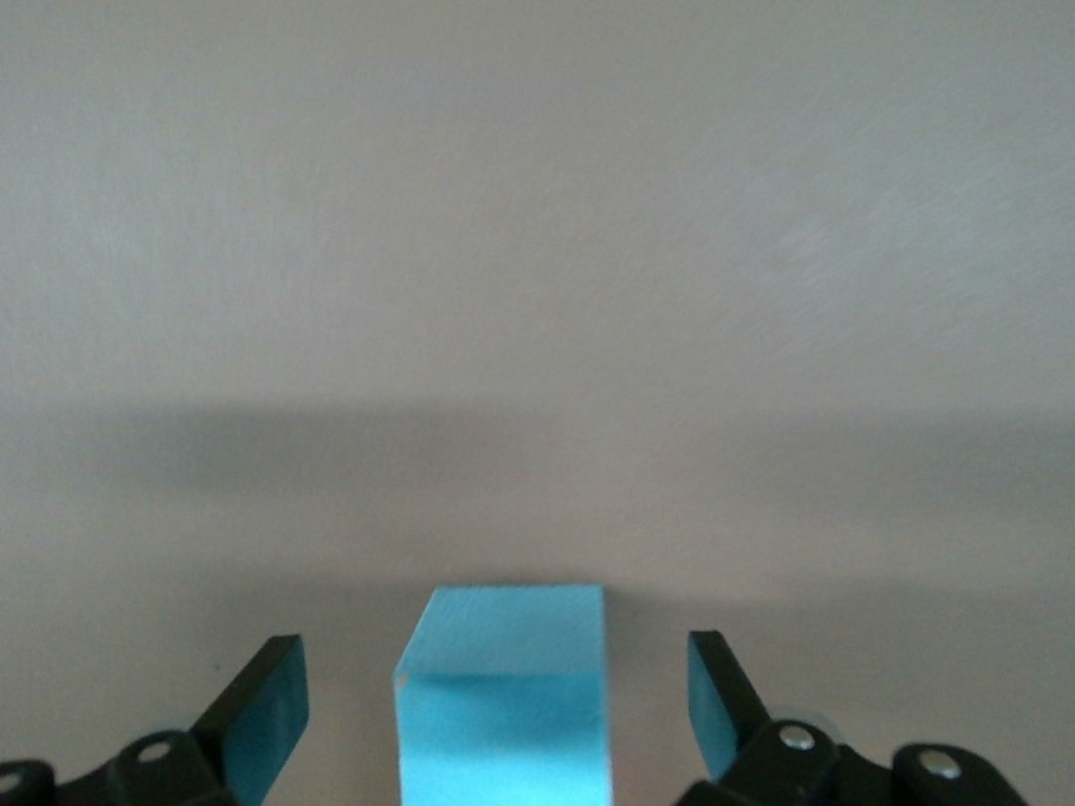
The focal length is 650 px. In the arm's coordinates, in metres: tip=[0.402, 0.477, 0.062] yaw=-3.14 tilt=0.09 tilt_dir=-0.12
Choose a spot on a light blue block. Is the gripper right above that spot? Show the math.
Light blue block: at (501, 692)
Spot straight below the gripper: (524, 558)
Offset right in the image ≈ 0.000 m
Offset up in the image ≈ -0.013 m
Image right, in the arm's axes = (cos(yaw), sin(yaw)) = (cos(-3.14), sin(-3.14)) = (-1.000, -0.002)
Image up, in the arm's axes = (-sin(yaw), cos(yaw)) = (0.002, -1.000)
Move = offset right × image right + offset up × image up = 0.000 × (-1.000, -0.002) + (-0.013) × (0.002, -1.000) = (0.000, 0.013) m
Target = tip + move = (0.402, 0.477) + (0.000, 0.013) = (0.402, 0.490) m
Length of the move = √(0.000² + 0.013²) = 0.013 m
Lined up (within 0.02 m)? 0.013 < 0.02, so yes
